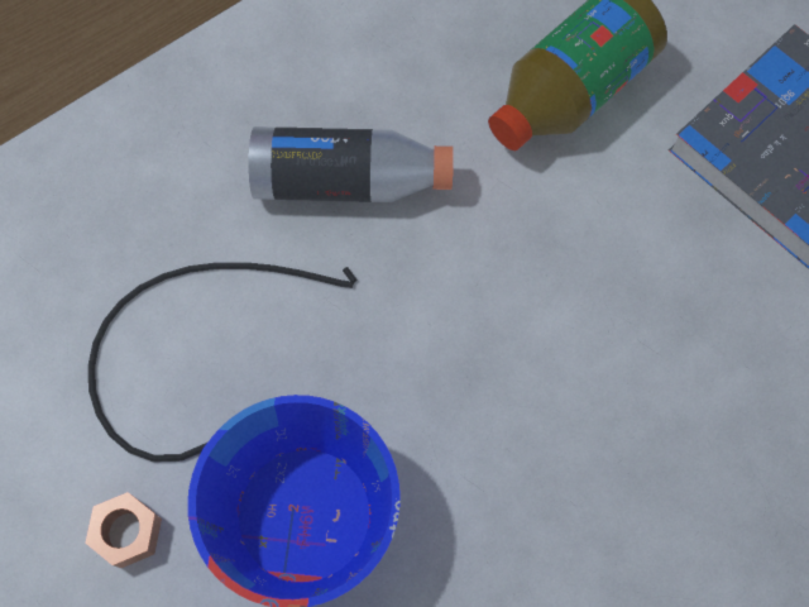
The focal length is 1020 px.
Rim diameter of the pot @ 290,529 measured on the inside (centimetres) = 11.3
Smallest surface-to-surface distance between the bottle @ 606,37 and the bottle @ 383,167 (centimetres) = 3.1
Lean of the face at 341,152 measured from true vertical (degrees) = 82
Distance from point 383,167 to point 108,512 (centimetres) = 28.2
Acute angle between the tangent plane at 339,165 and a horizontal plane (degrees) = 28
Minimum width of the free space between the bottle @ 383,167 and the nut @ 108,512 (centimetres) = 21.3
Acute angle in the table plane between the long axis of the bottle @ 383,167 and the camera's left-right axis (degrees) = 2
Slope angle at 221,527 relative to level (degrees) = 74
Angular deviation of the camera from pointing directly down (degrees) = 20
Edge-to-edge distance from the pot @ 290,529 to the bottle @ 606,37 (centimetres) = 22.6
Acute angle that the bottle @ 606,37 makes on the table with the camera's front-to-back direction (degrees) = 46
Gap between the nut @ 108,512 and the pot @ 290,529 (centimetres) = 3.7
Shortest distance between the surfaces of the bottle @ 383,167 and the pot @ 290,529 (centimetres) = 15.4
